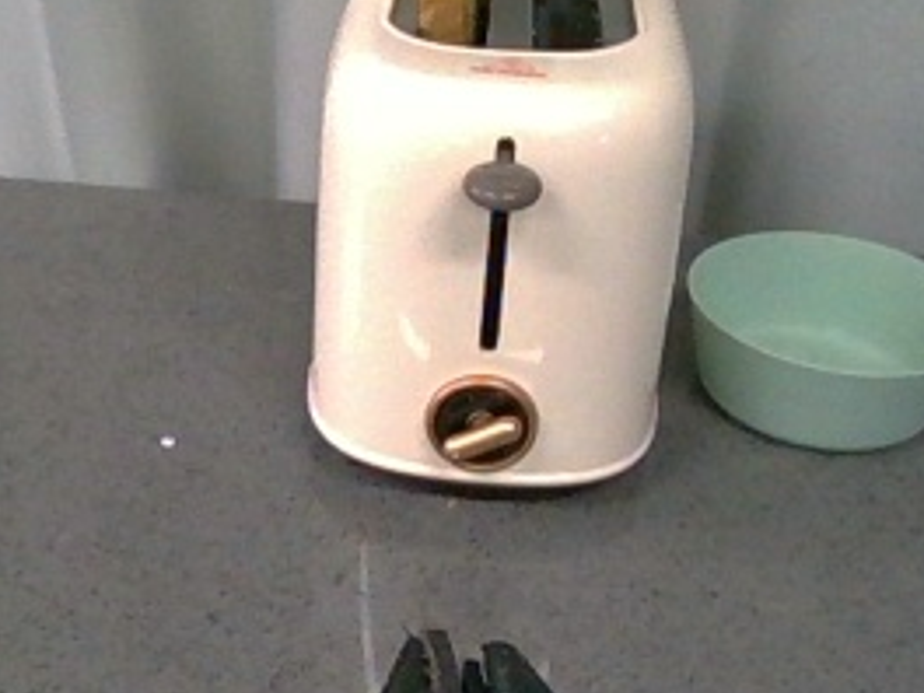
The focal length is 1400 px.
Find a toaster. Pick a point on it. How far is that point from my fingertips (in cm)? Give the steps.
Where the fingertips would meet: at (446, 687), depth ≈ 10.2 cm
Toaster: at (502, 180), depth ≈ 42.5 cm
Forward = object depth - fingertip depth = 42.5 - 10.2 = 32.3 cm
Right of the fingertips ≈ 4.5 cm
Down from the fingertips ≈ -8.6 cm
Distance = √(forward² + right² + down²) = √(32.3² + 4.5² + (-8.6)²) = 33.7 cm
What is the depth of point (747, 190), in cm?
73.2
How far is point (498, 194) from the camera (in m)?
0.421
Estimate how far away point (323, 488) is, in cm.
53.6
